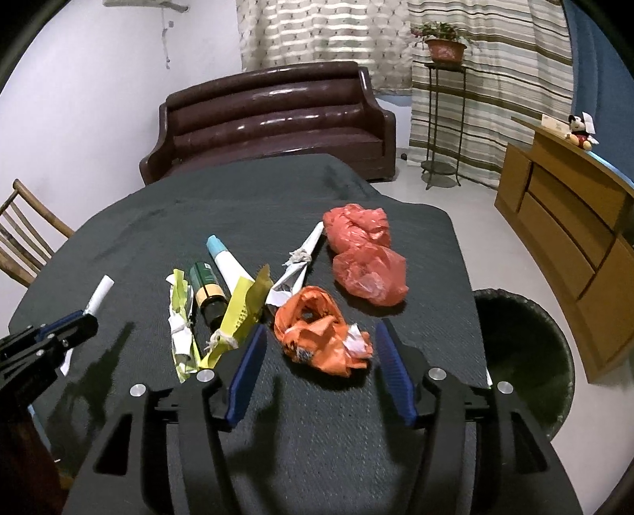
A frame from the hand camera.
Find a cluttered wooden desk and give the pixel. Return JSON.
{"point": null}
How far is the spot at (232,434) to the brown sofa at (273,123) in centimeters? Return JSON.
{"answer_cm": 201.2}
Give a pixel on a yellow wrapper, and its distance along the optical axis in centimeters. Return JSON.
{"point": [237, 314], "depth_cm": 14.6}
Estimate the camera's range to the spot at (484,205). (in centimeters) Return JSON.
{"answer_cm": 137.0}
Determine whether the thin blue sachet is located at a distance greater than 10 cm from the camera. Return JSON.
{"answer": null}
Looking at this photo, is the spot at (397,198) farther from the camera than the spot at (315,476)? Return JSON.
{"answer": true}
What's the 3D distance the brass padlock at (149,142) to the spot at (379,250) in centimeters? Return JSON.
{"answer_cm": null}
